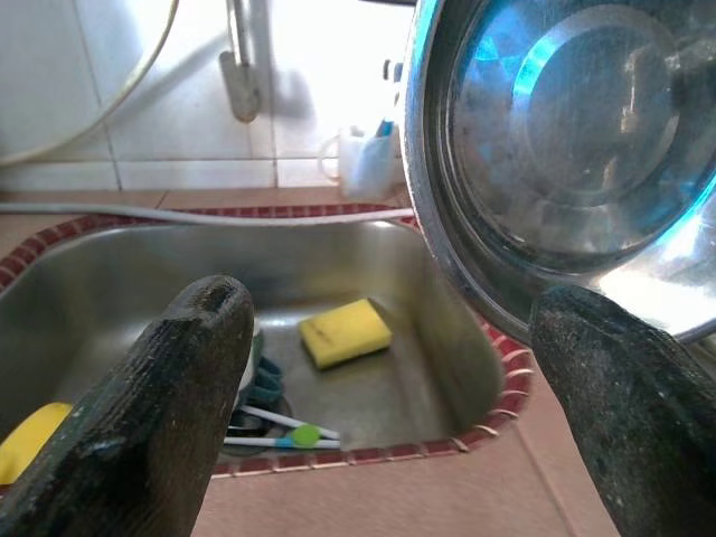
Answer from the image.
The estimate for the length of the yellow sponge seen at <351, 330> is 9 cm.
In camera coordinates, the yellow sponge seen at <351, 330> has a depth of 54 cm.
